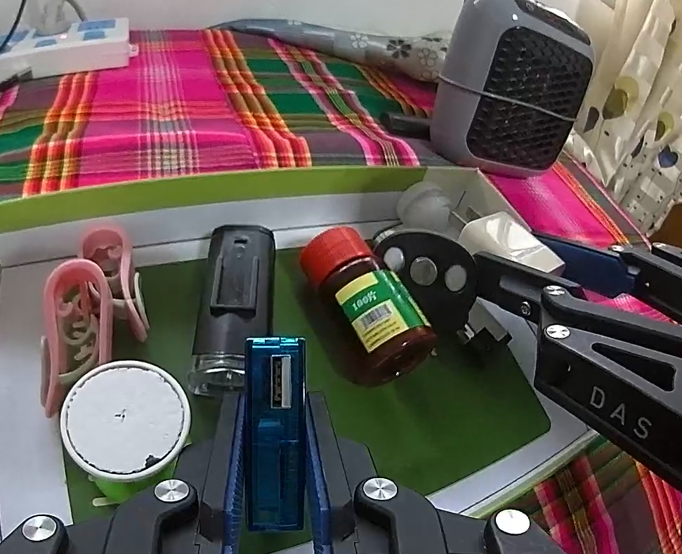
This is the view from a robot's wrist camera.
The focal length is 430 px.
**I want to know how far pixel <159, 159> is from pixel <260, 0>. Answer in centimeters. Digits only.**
30.0

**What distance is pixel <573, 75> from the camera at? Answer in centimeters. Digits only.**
25.0

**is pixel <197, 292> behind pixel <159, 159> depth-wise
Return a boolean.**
false

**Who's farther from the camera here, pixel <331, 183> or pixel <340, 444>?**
pixel <331, 183>

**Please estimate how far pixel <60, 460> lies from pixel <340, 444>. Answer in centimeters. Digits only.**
8.8

